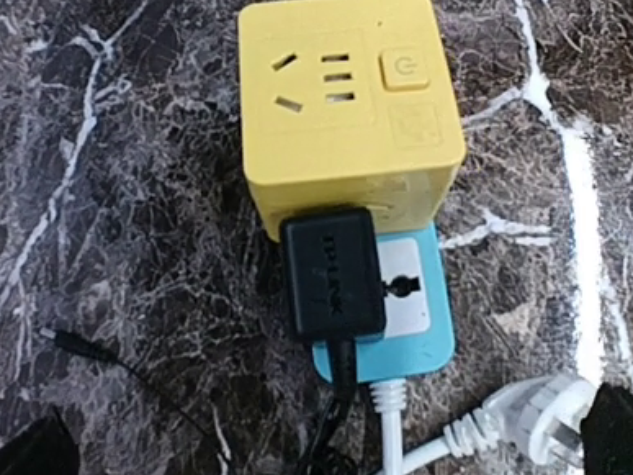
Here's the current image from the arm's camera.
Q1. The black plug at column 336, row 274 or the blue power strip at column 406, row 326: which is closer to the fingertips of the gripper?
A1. the black plug

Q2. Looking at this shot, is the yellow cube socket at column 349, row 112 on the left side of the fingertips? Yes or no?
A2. no

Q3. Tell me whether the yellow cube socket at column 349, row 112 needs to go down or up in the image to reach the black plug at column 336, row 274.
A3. down

